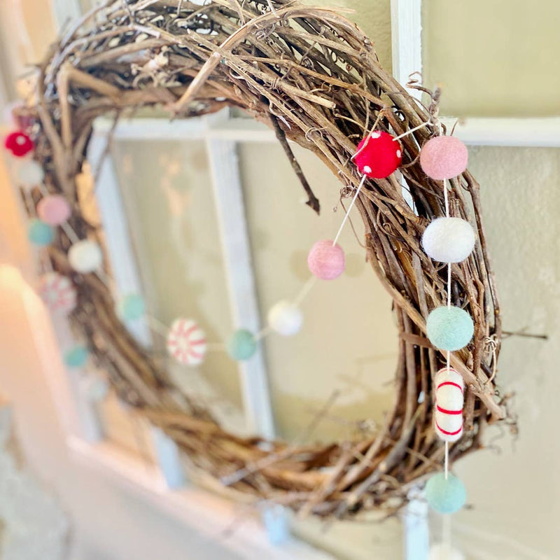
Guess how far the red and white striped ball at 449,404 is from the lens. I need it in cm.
46.5 cm.
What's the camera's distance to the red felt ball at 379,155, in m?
0.432 m.
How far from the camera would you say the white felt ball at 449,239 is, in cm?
43.0 cm.
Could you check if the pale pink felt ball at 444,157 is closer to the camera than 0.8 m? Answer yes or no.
Yes.
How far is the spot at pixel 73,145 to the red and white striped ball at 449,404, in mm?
342 mm.
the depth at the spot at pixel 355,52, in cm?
43.9 cm.
